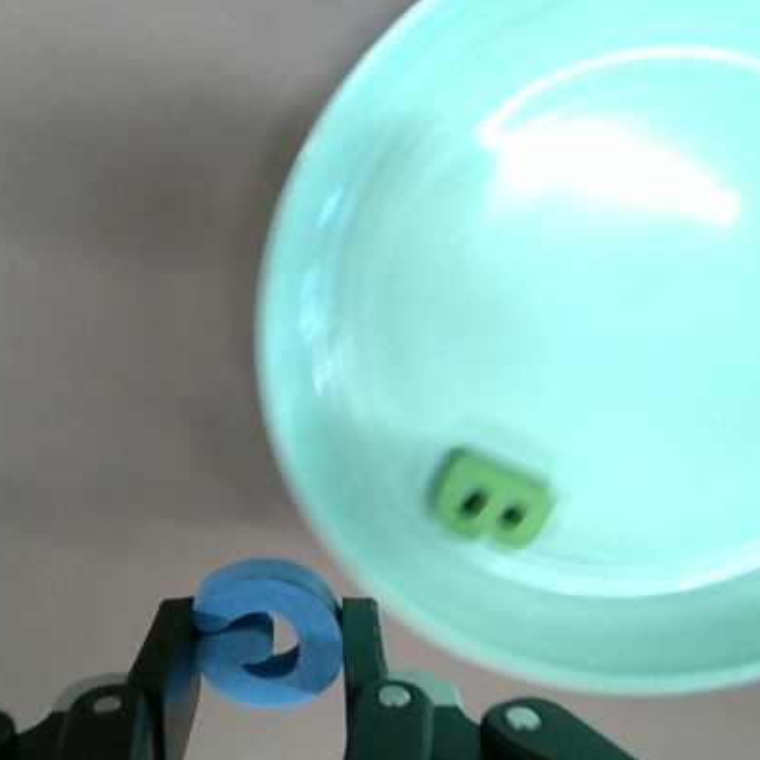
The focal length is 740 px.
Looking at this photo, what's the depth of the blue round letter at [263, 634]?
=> That's 14.9 centimeters.
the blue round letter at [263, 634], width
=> Roughly 2.8 centimeters.
